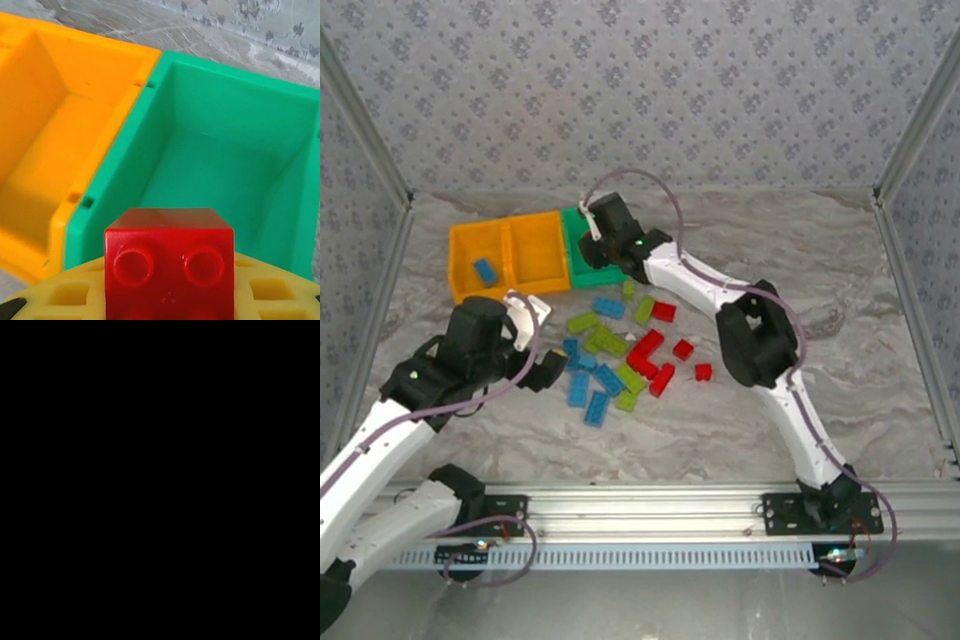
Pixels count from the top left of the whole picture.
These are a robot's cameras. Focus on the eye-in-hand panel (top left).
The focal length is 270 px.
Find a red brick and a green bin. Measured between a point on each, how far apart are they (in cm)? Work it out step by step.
Red brick: pixel (168, 264), depth ≈ 6.0 cm
Green bin: pixel (248, 117), depth ≈ 20.4 cm
Difference in the image plane ≈ 8.5 cm
Depth difference = 20.4 - 6.0 = 14.4 cm
Distance = sqrt(difference in the image plane^2 + depth difference^2) = sqrt(8.5^2 + 14.4^2) = 16.7 cm
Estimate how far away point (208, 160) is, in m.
0.24
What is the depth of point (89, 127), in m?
0.26
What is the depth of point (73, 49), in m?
0.22
